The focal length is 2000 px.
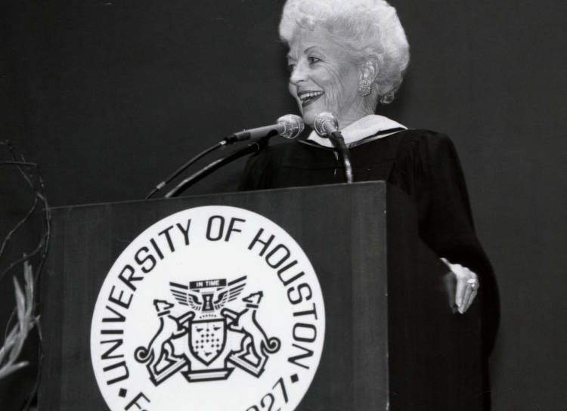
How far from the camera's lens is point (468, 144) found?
5.98 metres

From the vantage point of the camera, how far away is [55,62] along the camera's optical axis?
22.8 feet

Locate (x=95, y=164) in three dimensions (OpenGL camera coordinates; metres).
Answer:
(-0.64, 0.14, -6.77)

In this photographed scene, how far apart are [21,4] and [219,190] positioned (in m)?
1.08

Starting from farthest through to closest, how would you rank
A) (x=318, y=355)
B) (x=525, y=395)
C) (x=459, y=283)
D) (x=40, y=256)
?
(x=40, y=256) → (x=525, y=395) → (x=459, y=283) → (x=318, y=355)

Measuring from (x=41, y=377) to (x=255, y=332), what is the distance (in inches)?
20.1

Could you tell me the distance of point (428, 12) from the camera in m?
6.26

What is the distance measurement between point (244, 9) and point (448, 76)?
0.92m

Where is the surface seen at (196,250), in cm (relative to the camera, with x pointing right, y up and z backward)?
(-14, -7, -329)

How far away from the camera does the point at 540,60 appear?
233 inches

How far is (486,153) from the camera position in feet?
19.5

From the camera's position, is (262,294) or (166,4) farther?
(166,4)

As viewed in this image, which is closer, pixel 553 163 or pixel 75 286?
pixel 75 286

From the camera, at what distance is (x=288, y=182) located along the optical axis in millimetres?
5051

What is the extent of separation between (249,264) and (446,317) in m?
0.69

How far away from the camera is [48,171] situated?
6.76 meters

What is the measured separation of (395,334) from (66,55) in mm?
4028

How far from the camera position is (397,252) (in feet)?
10.4

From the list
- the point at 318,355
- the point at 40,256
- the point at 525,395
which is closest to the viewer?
the point at 318,355

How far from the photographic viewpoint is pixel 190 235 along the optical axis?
331 cm

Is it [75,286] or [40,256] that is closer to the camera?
[75,286]

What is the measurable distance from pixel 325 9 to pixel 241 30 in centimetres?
179

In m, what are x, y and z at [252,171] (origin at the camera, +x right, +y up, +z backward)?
(-0.08, 0.09, -5.26)
